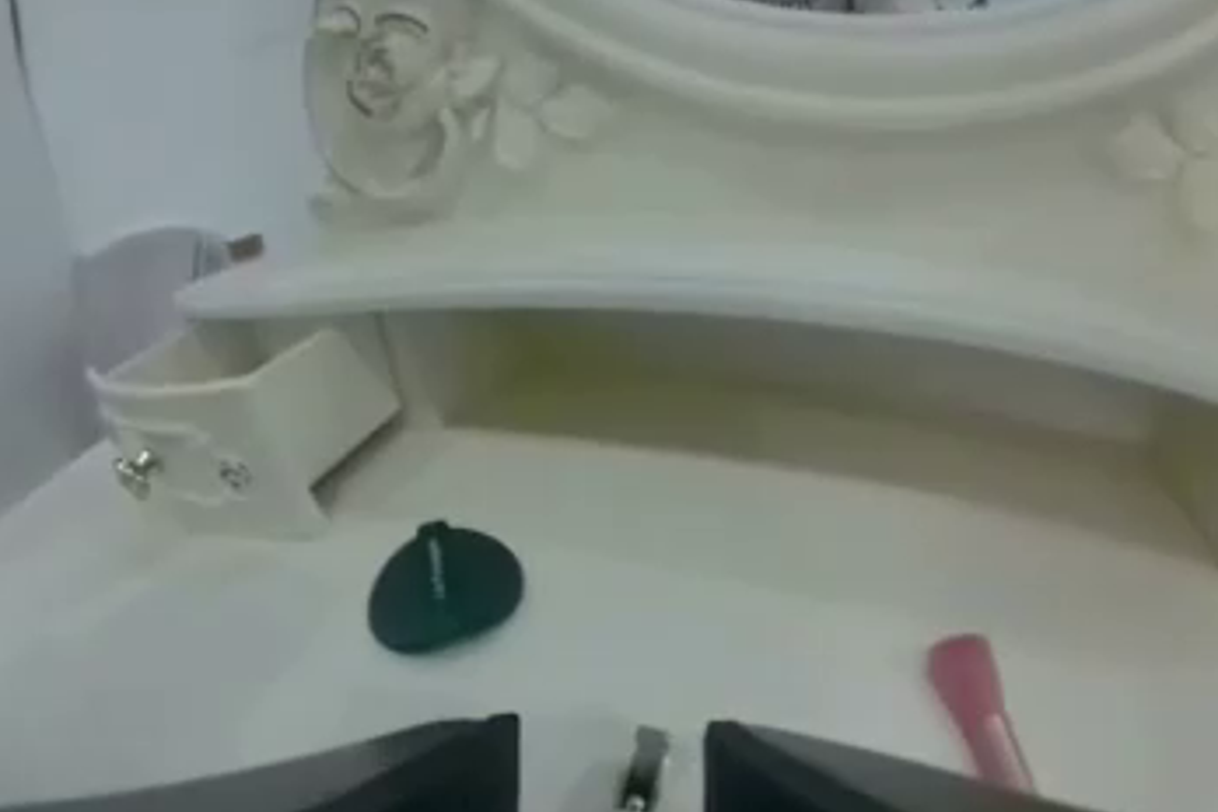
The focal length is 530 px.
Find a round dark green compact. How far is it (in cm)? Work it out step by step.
Location: (453, 586)
Opposite edges: (393, 650), (495, 539)
Size in pixels = sqrt((495 - 393)^2 + (650 - 539)^2) = 151 px
Physical size: about 5.2 cm
Distance from the camera = focal length * physical size / size in pixels = 530 * 5.2 / 151 = 18.3 cm
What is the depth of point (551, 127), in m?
0.26
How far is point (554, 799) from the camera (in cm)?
12.5
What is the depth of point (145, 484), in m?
0.19
